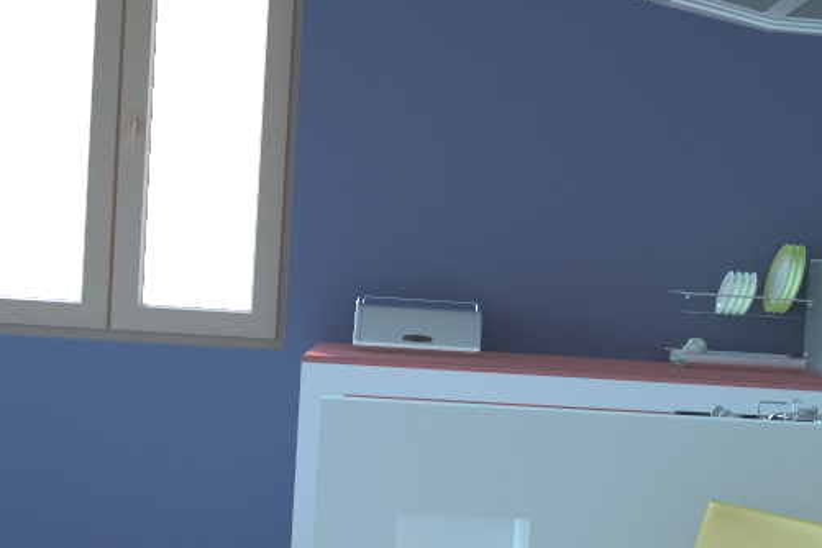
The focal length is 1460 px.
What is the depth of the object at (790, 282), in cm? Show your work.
Edges: (797, 244), (786, 307)
True size ~ 19.6 cm
Size in pixels = sqrt((797 - 786)**2 + (307 - 244)**2) = 64 px
Distance from the camera = focal length * true size / size in pixels = 1460 * 19.6 / 64 = 447.1 cm
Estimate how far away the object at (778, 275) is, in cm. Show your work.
Edges: (782, 246), (777, 313)
True size ~ 20.7 cm
Size in pixels = sqrt((782 - 777)**2 + (313 - 246)**2) = 67 px
Distance from the camera = focal length * true size / size in pixels = 1460 * 20.7 / 67 = 451.1 cm
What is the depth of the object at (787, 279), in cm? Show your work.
Edges: (791, 244), (778, 313)
True size ~ 21.8 cm
Size in pixels = sqrt((791 - 778)**2 + (313 - 244)**2) = 70 px
Distance from the camera = focal length * true size / size in pixels = 1460 * 21.8 / 70 = 454.7 cm
